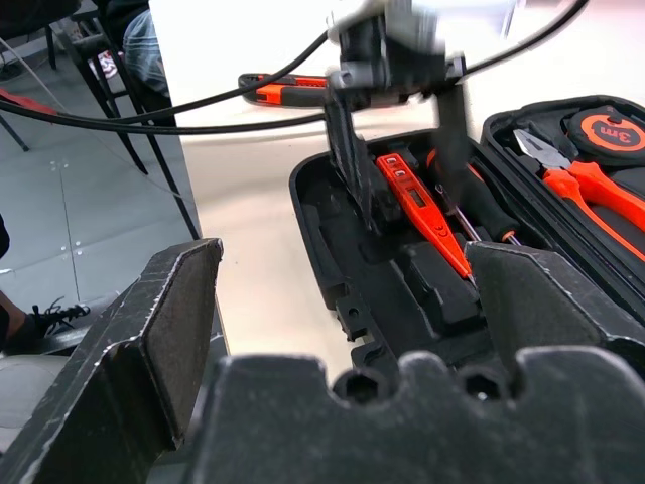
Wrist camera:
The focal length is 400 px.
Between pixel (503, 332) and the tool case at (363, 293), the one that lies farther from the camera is the tool case at (363, 293).
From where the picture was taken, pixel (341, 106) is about 23.1 centimetres away.
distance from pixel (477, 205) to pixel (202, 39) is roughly 42.7 centimetres
